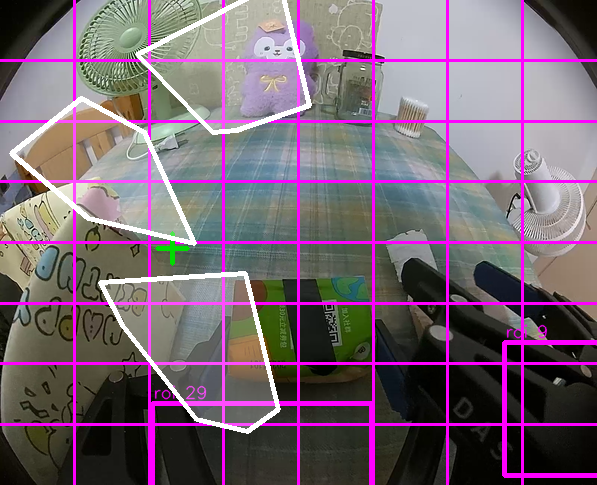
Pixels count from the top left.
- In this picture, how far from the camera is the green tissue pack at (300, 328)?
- 10 centimetres from the camera.
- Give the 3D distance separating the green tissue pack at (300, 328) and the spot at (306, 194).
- The distance is about 14 centimetres.
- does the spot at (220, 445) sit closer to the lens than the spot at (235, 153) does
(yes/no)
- Yes.
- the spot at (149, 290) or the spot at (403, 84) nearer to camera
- The spot at (149, 290), it seems.
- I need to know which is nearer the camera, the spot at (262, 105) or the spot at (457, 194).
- Going with the spot at (457, 194).
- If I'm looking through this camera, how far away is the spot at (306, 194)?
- Somewhere near 21 centimetres.
